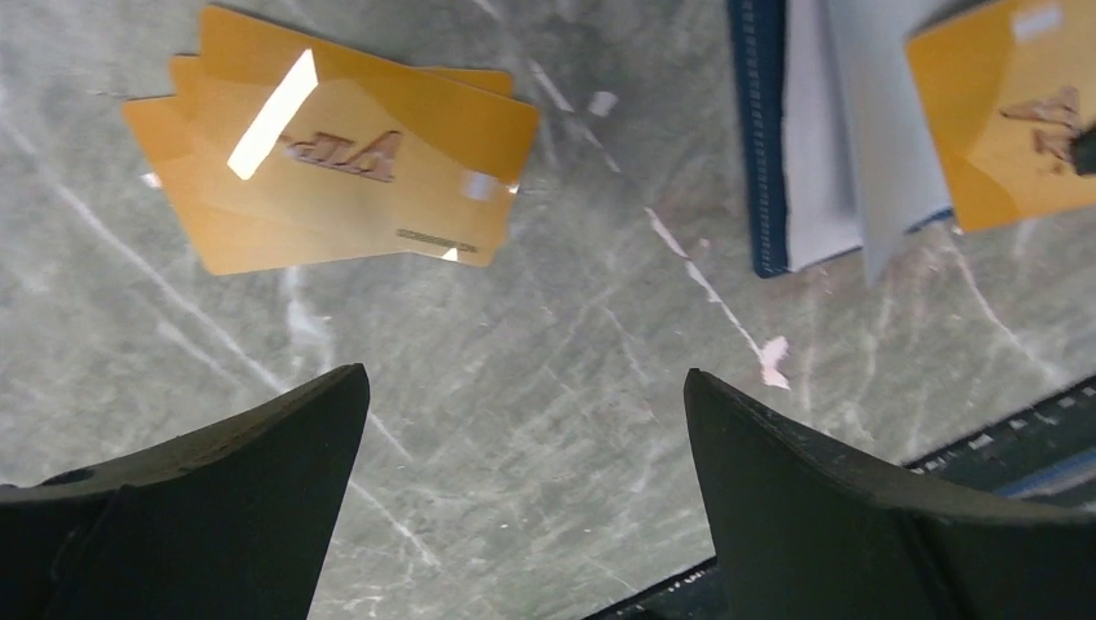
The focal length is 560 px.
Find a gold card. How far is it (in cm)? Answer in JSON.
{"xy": [359, 149], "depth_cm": 15.5}
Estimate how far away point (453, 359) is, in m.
0.21
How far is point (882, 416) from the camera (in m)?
0.26
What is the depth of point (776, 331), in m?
0.22
